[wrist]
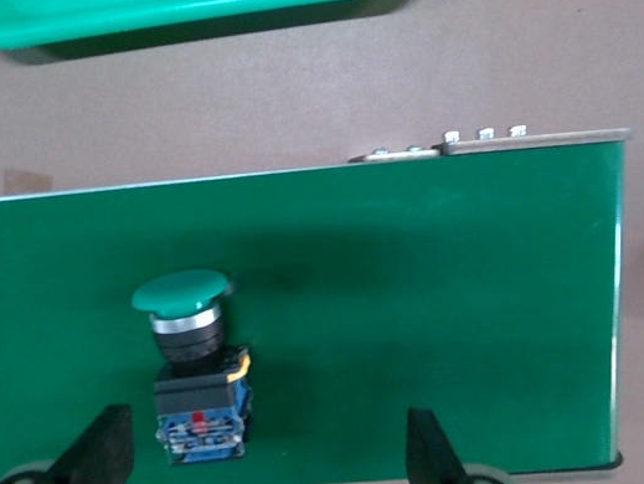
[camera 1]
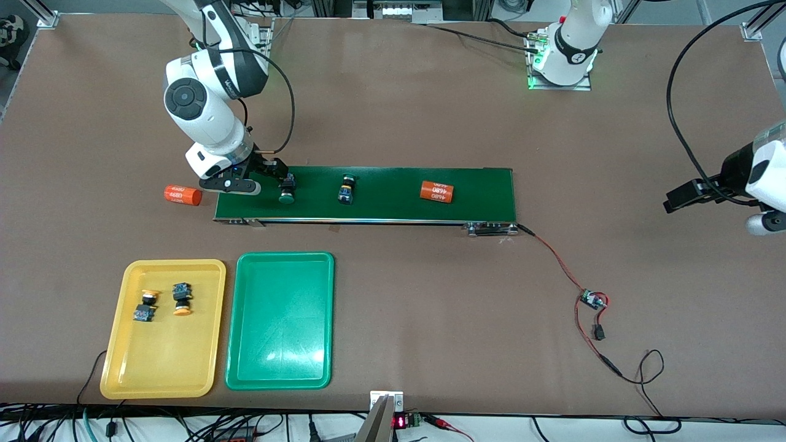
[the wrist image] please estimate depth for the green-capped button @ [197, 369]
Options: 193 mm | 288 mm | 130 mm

193 mm

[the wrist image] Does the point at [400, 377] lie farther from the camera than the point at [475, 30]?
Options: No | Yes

No

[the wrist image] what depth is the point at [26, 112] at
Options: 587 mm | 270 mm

270 mm

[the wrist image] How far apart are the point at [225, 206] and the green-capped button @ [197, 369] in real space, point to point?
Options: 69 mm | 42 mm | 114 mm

69 mm

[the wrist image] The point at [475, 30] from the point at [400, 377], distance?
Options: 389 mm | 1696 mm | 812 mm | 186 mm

186 mm

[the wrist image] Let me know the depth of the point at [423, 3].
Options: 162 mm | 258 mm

258 mm

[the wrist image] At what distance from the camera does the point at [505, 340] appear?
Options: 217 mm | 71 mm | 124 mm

217 mm

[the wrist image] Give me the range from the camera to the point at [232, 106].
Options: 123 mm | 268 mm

268 mm

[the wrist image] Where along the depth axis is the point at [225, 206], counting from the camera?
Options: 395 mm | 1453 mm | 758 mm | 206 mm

206 mm

